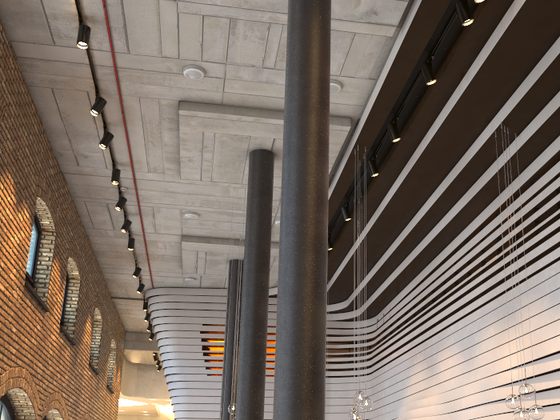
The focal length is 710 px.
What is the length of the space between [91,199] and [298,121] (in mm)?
8037

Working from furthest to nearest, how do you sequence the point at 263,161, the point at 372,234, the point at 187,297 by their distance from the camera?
the point at 187,297, the point at 372,234, the point at 263,161

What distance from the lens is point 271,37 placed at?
8161 millimetres

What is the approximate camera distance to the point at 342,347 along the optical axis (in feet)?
57.6

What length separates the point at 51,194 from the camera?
11.1 m

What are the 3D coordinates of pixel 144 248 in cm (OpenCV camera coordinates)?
(-294, 84, 1533)

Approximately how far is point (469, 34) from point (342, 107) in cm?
227

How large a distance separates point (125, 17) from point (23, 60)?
5.54 ft

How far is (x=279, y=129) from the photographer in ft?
32.4

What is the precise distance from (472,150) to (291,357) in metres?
5.51

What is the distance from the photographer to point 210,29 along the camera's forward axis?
8070mm

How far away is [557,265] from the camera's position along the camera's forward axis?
27.0ft

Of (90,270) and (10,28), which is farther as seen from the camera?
(90,270)

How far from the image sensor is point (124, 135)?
10513 millimetres

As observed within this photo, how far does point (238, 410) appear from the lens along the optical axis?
909 cm

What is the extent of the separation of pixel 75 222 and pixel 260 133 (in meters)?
5.02

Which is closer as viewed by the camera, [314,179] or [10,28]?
[314,179]

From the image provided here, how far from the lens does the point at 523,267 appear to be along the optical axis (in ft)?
30.3

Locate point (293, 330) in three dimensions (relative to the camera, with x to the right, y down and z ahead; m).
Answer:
(0.10, 0.86, 5.03)

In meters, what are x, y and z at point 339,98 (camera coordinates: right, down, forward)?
(0.78, -1.45, 9.31)

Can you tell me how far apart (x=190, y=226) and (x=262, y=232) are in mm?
4251

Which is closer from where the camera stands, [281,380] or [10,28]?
[281,380]

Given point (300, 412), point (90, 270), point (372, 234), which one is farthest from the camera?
point (90, 270)
